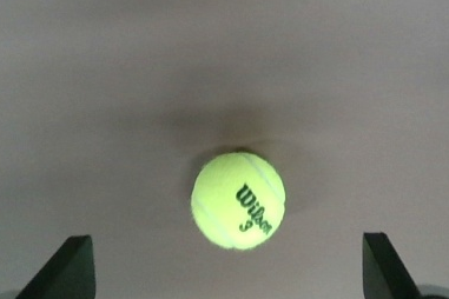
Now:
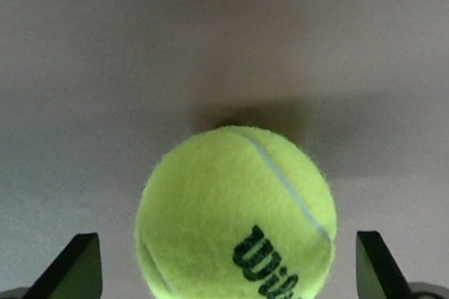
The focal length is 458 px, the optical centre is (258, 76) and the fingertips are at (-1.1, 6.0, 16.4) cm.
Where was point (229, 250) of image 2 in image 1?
[233, 192]
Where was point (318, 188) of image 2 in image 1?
[274, 177]
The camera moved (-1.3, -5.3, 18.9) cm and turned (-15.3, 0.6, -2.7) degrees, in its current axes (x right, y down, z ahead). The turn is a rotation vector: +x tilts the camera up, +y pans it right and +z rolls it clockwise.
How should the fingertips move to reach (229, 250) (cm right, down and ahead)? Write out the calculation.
In image 1: (233, 192)
Lens distortion: small
Corrected for the turn = (233, 192) rotated by (15.3, -0.6, 2.7) degrees = (227, 66)
Parallax in y = 66 - 250 = -184 px
Pixels from centre = 66 - 76 = -10 px
Depth = (focal length × move down - pixels from centre × move ahead) / parallax = (458 × (-5.3) - (-10) × 18.9) / (-184) = (-2427.4 - (-189)) / (-184) = -2238.4 / (-184) = 12.2 cm
Right of the camera = (x - centre x) × depth / focal length = (229 - 258) × 12.2 / 458 = -0.8 cm
Down from the camera = (y - centre y) × depth / focal length = (250 - 76) × 12.2 / 458 = 4.6 cm
Offset = (right, down, depth) - fingertips = (-0.8, 4.6, 12.2) - (-1.1, 6.0, 16.4) = (0.3, -1.4, -4.2) cm
If I closed now, would that point be between the fingertips? maybe
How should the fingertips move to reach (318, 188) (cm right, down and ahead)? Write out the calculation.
In image 1: (274, 177)
Lens distortion: small
Corrected for the turn = (274, 177) rotated by (15.3, -0.6, 2.7) degrees = (267, 54)
Parallax in y = 54 - 188 = -134 px
Pixels from centre = 54 - 76 = -22 px
Depth = (focal length × move down - pixels from centre × move ahead) / parallax = (458 × (-5.3) - (-22) × 18.9) / (-134) = (-2427.4 - (-415.8)) / (-134) = -2011.6 / (-134) = 15.0 cm
Right of the camera = (x - centre x) × depth / focal length = (318 - 258) × 15.0 / 458 = 2.0 cm
Down from the camera = (y - centre y) × depth / focal length = (188 - 76) × 15.0 / 458 = 3.7 cm
Offset = (right, down, depth) - fingertips = (2.0, 3.7, 15.0) - (-1.1, 6.0, 16.4) = (3.1, -2.3, -1.4) cm
If I closed now, would that point be between the fingertips? no
